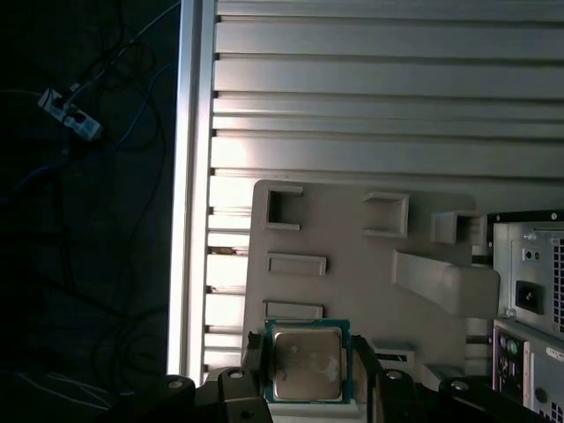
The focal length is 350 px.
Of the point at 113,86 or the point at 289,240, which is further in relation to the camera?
the point at 113,86

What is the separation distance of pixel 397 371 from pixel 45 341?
143.3 cm

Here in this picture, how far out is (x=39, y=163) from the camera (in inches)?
46.89

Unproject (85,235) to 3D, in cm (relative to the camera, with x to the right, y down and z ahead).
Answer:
(-67.3, 6.7, 118.7)

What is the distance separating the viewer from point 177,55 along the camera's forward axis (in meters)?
1.212

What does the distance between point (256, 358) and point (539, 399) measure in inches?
10.51

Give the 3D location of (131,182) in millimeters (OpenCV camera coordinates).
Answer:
(-516, -115, 1192)

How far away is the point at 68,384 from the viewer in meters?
1.193

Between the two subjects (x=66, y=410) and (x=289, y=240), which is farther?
(x=66, y=410)

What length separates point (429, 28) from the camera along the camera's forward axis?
13.83 inches

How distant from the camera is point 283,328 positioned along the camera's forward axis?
14.8 cm

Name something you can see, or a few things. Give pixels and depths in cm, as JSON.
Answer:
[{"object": "cpu", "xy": [306, 364], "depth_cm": 14.7}, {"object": "pale grey moulded fixture plate", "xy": [352, 265], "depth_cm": 34.1}, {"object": "ribbed aluminium desk", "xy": [371, 88], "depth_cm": 35.2}]

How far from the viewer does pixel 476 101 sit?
351 millimetres

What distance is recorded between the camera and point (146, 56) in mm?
1208

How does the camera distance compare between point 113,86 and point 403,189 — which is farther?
point 113,86

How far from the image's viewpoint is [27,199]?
46.84 inches

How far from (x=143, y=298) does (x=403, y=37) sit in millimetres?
1124

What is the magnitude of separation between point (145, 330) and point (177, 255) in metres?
0.974
